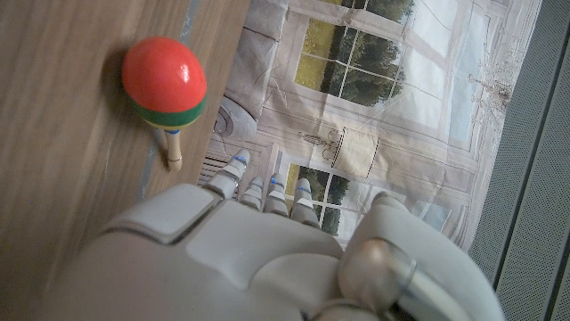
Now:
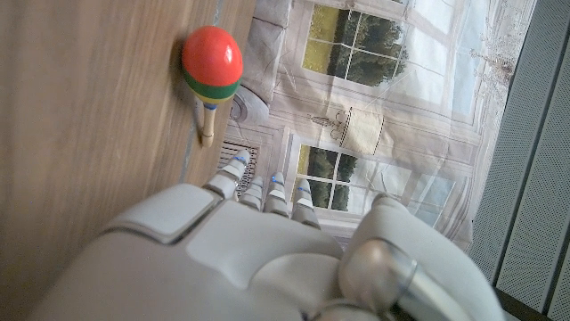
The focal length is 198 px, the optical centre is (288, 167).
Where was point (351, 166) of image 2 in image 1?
[343, 188]
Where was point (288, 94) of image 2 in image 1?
[278, 110]
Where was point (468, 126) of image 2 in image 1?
[464, 152]
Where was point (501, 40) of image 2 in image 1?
[499, 66]
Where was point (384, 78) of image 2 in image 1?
[379, 99]
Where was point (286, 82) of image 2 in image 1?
[276, 97]
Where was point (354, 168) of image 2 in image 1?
[345, 190]
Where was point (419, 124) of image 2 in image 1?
[414, 148]
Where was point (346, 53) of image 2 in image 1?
[340, 71]
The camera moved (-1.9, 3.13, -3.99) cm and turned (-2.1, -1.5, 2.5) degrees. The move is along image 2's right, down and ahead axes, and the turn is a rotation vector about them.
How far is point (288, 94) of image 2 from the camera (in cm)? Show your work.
In image 1: (278, 110)
Lens distortion: small, but non-square pixels can throw off triangulation
Depth ≈ 55.3 cm
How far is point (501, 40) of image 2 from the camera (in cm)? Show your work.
In image 1: (499, 66)
Lens distortion: small, but non-square pixels can throw off triangulation
Depth ≈ 62.9 cm
